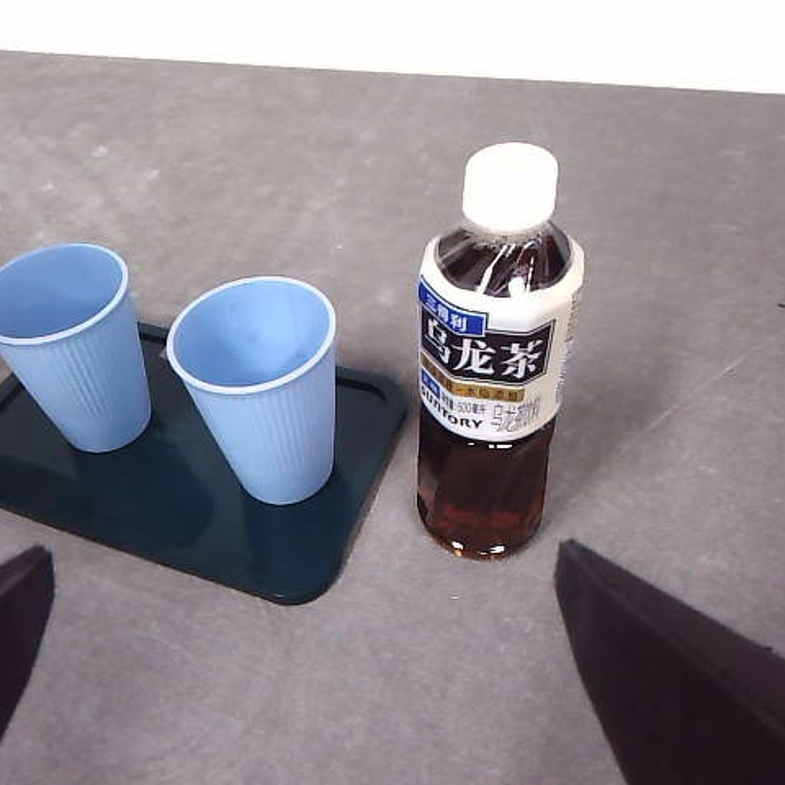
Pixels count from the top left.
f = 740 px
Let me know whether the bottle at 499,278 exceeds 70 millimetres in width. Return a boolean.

False

